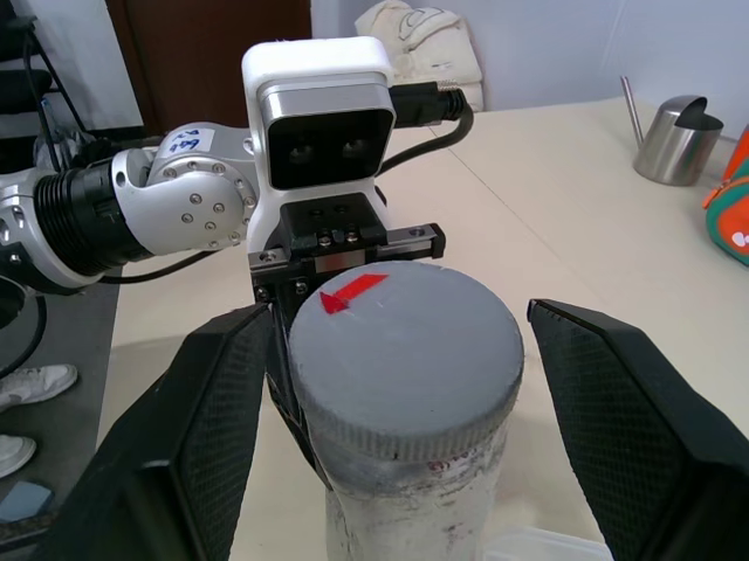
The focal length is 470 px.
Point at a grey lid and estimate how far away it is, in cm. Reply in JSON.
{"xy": [406, 374], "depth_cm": 8.6}
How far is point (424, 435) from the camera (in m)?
0.08
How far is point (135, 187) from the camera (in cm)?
23.0
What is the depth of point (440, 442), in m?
0.08
